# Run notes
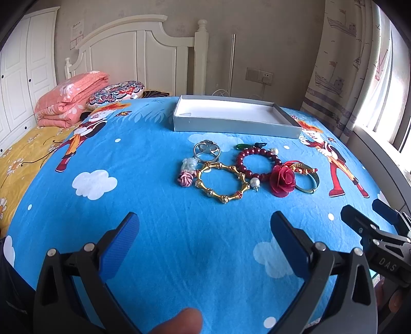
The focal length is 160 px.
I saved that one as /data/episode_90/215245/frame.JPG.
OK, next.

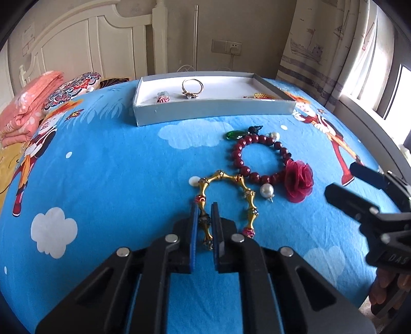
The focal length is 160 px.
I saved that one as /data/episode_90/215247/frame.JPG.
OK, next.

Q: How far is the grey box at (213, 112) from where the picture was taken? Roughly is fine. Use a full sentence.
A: The grey box at (213, 112) is at a depth of 23 cm.
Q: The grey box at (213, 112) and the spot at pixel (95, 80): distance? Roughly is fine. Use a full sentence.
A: Going straight from the grey box at (213, 112) to the spot at pixel (95, 80) covers 71 cm.
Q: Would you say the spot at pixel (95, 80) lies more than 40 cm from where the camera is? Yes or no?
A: Yes.
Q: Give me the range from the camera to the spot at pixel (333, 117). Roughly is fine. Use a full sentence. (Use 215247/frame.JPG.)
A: Relative to the camera, the spot at pixel (333, 117) sits at a depth of 32 cm.
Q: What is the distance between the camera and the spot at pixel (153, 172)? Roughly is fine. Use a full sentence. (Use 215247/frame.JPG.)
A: The distance between the camera and the spot at pixel (153, 172) comes out to 16 cm.
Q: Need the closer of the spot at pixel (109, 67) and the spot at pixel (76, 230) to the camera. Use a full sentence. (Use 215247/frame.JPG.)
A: Looking at the spot at pixel (109, 67) and the spot at pixel (76, 230), the camera sits closer to the spot at pixel (76, 230).
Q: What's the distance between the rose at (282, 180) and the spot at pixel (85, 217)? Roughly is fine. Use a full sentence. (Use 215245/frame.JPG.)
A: The 3D distance between the rose at (282, 180) and the spot at pixel (85, 217) comes to 26 cm.
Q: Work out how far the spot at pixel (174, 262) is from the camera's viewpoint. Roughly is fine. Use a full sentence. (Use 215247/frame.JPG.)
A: From the lens, the spot at pixel (174, 262) is about 7 cm away.
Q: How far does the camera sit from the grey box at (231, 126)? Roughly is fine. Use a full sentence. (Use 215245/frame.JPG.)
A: The distance from the camera to the grey box at (231, 126) is 30 cm.
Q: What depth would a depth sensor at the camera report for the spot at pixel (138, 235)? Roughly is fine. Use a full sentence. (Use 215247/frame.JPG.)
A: The image puts the spot at pixel (138, 235) at a depth of 11 cm.
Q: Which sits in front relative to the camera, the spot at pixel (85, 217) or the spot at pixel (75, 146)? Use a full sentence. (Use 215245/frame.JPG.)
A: Between the spot at pixel (85, 217) and the spot at pixel (75, 146), the lens is nearest to the spot at pixel (85, 217).
